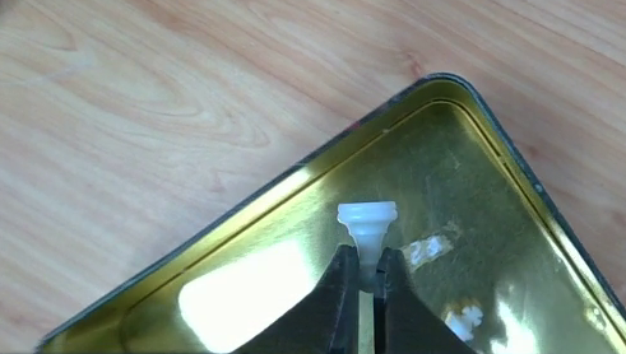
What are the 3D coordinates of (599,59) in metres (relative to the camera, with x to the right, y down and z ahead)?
(0.111, -0.046, 0.200)

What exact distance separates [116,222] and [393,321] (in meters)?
0.182

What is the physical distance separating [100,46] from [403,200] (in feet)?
0.476

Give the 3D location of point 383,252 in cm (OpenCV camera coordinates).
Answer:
(1.8, 1.9, 13.4)

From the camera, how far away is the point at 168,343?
9.24 inches

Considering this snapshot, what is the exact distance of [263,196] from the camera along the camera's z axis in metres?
0.214

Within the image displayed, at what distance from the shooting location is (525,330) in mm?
200

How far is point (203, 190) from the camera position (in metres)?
0.236

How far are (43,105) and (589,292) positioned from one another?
238 millimetres

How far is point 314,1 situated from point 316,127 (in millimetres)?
52

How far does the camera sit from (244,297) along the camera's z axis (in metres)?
0.228

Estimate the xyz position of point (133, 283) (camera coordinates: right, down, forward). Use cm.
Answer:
(-6.7, 4.0, 21.8)

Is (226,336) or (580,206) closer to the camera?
(580,206)

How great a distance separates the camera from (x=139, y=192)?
9.56 inches

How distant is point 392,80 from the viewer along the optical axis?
21.9cm

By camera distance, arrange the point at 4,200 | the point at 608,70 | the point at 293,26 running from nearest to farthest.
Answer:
the point at 608,70 → the point at 293,26 → the point at 4,200

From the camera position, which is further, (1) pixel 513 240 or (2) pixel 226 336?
(2) pixel 226 336

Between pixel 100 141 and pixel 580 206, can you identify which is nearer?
pixel 580 206

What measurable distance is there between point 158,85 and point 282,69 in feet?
0.175

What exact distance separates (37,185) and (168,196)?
0.195ft

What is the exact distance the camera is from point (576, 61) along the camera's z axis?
202 mm

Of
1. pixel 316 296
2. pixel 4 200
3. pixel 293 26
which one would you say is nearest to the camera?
pixel 316 296

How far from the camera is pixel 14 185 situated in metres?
0.257
